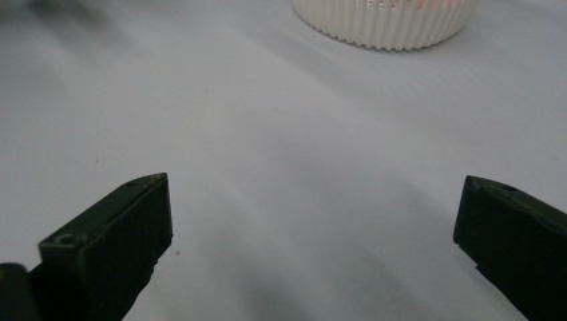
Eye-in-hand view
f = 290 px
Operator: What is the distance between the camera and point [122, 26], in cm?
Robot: 26.1 cm
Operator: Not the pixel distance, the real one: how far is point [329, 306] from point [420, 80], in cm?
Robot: 15.3 cm
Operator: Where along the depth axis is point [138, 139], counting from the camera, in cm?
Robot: 17.4 cm
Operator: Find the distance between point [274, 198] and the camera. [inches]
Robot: 5.6 in
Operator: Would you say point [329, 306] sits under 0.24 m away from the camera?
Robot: yes
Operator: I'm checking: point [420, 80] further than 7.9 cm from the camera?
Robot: yes
